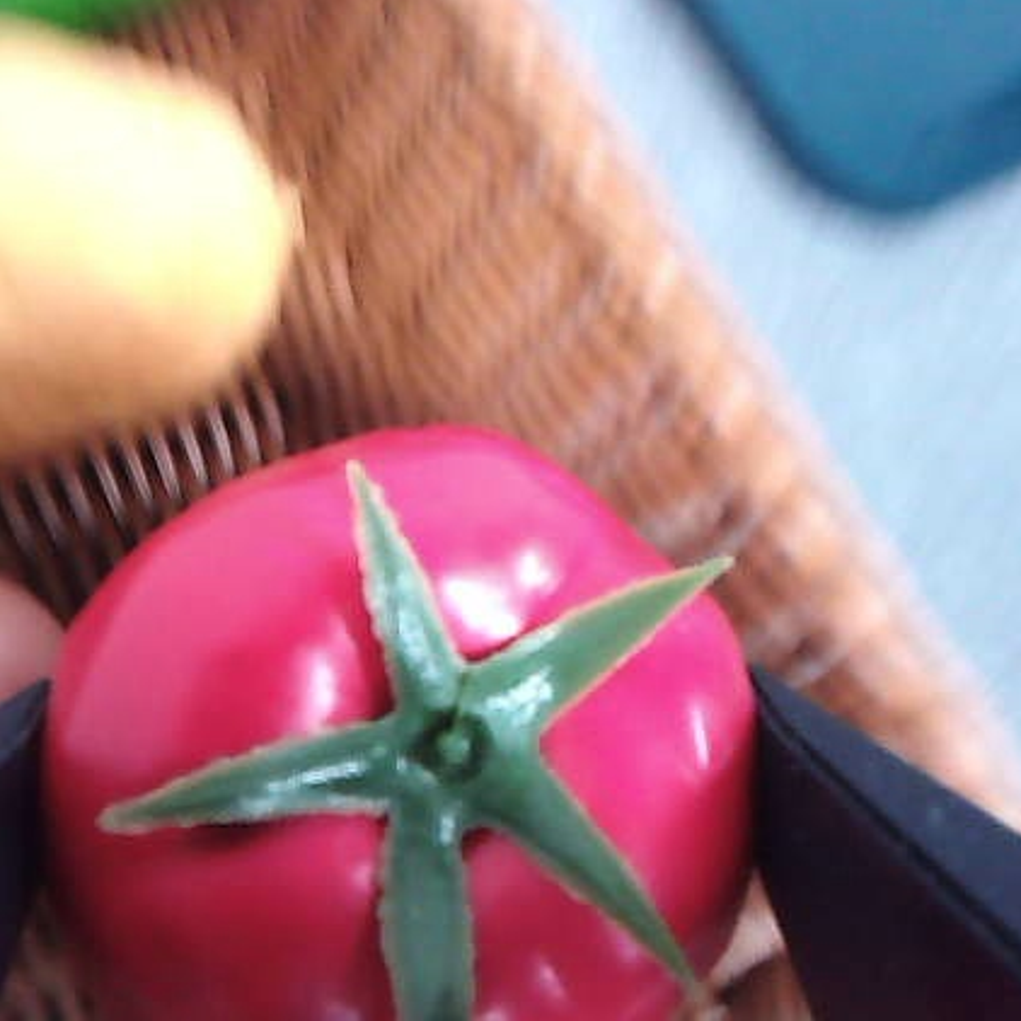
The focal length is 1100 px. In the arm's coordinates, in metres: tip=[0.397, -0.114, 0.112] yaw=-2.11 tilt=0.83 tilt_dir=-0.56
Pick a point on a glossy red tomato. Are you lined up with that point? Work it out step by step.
Glossy red tomato: pixel (397, 661)
Spot straight below the gripper: (412, 705)
Offset right in the image ~ -0.003 m
Offset up in the image ~ 0.001 m
Image right, in the arm's axes = (cos(yaw), sin(yaw)) = (cos(-2.11), sin(-2.11)) = (-0.513, -0.858)
Image up, in the arm's axes = (-sin(yaw), cos(yaw)) = (0.858, -0.513)
Move = offset right * image right + offset up * image up = -0.003 * (-0.513, -0.858) + 0.001 * (0.858, -0.513) = (0.002, 0.002) m
New position = tip + move = (0.397, -0.114) + (0.002, 0.002) = (0.399, -0.112) m
Distance to move = sqrt(0.002**2 + 0.002**2) = 0.003 m
Lined up (within 0.02 m)? 0.003 < 0.02, so yes
